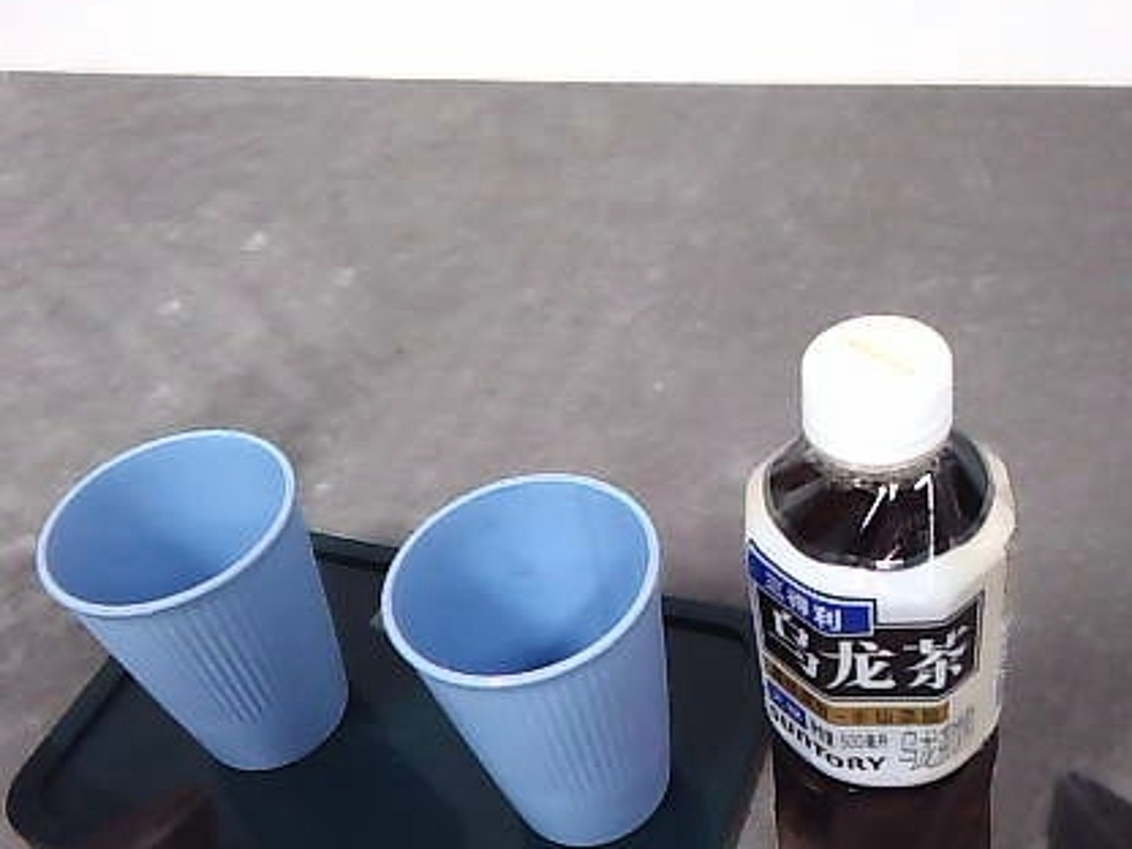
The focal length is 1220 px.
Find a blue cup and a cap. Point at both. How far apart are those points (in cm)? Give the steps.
Blue cup: pixel (178, 553), depth ≈ 43.9 cm
Cap: pixel (877, 376), depth ≈ 24.8 cm
Difference across the image ≈ 21.5 cm
Depth difference = 43.9 − 24.8 = 19.1 cm
Distance = √(difference across the image² + depth difference²) = √(21.5² + 19.1²) = 28.8 cm
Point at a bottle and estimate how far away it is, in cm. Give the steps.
Pixel: (885, 512)
Edge pixels: (757, 638), (1005, 638)
Size in the image = 1005 − 757 = 248 px
True size ≈ 5.6 cm
Depth = focal length × true size / size in the image = 1220 × 5.6 / 248 = 27.5 cm
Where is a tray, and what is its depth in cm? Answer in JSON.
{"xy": [376, 847], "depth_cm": 42.3}
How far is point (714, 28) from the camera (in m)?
0.757
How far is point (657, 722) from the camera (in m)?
0.387
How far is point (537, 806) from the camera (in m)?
0.392
